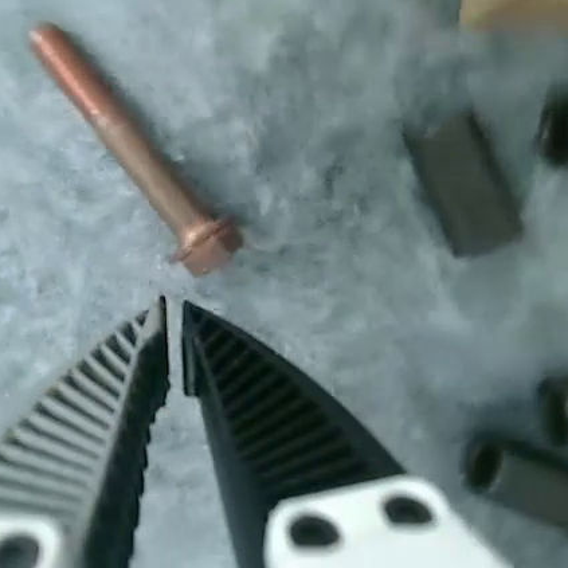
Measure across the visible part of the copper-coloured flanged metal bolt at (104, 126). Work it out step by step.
Physical size ≈ 7.3 cm
Opposite edges: (31, 43), (225, 263)
Size in pixels = √((225 - 31)² + (263 - 43)²) = 293 px
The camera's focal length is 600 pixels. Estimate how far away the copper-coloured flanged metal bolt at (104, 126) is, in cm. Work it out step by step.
Distance from the camera = focal length × physical size / size in pixels = 600 × 7.3 / 293 = 14.9 cm
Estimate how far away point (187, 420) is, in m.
0.162
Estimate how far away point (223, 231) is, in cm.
15.0
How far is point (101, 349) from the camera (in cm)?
10.8
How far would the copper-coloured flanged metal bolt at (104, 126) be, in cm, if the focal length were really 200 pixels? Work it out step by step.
Distance from the camera = focal length × physical size / size in pixels = 200 × 7.3 / 293 = 5.0 cm
